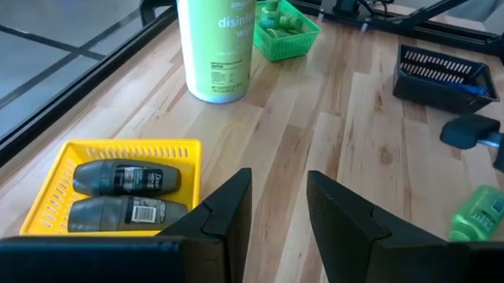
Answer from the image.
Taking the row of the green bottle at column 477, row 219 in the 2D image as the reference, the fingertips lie above it.
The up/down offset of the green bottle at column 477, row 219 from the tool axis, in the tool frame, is 13.9 centimeters down.
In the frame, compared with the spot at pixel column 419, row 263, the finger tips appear higher.
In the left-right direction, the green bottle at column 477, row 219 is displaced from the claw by 24.7 centimeters right.
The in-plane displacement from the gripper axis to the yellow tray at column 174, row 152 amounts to 10.8 centimeters left and 7.1 centimeters down.
